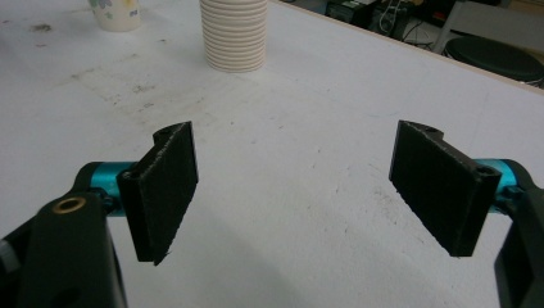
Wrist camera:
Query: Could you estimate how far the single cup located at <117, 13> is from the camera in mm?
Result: 359 mm
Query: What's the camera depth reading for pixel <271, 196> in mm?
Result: 198 mm
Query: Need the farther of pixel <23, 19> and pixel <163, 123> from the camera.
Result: pixel <23, 19>
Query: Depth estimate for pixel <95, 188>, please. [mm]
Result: 81 mm
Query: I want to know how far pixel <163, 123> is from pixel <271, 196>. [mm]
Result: 120 mm
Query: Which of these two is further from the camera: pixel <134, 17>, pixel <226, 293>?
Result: pixel <134, 17>
